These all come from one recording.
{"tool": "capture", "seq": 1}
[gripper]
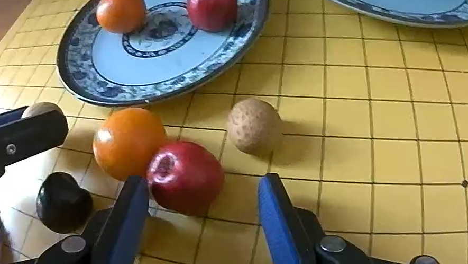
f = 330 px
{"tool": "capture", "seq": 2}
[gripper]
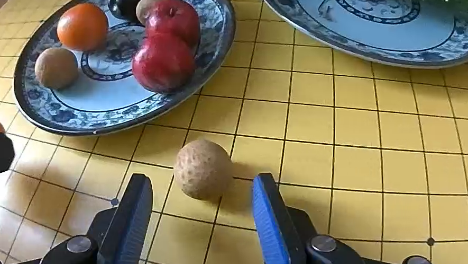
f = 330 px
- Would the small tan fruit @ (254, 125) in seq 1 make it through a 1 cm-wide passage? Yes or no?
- no
